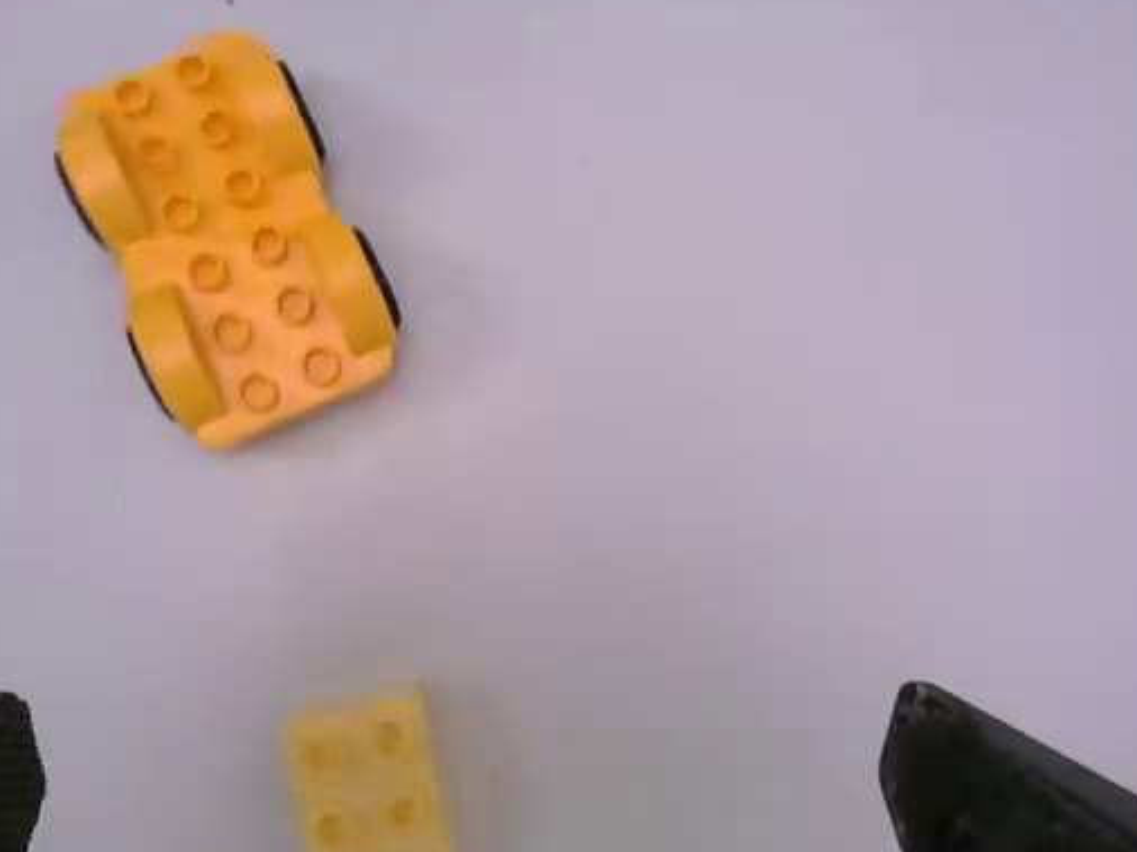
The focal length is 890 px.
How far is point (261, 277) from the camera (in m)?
0.21
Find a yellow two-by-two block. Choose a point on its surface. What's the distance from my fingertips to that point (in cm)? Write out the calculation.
Where the fingertips would meet: at (458, 738), depth ~ 9.5 cm
Yellow two-by-two block: at (371, 796), depth ~ 19.5 cm
Forward = object depth - fingertip depth = 19.5 - 9.5 = 10.0 cm
Right of the fingertips ~ -1.8 cm
Down from the fingertips ~ 5.0 cm
Straight-line distance = sqrt(forward**2 + right**2 + down**2) = sqrt(10.0**2 + (-1.8)**2 + 5.0**2) = 11.3 cm
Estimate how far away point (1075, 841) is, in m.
0.07
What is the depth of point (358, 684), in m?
0.22
